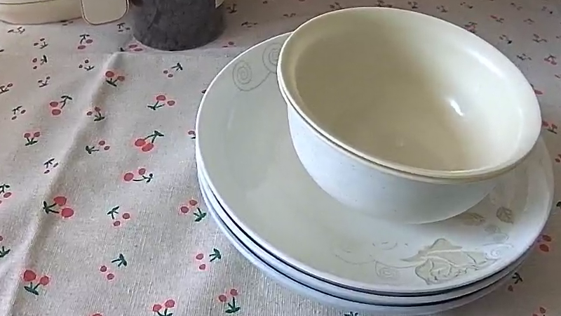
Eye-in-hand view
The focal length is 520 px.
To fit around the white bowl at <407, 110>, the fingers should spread 10.5cm.
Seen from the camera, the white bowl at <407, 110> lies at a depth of 25.5cm.
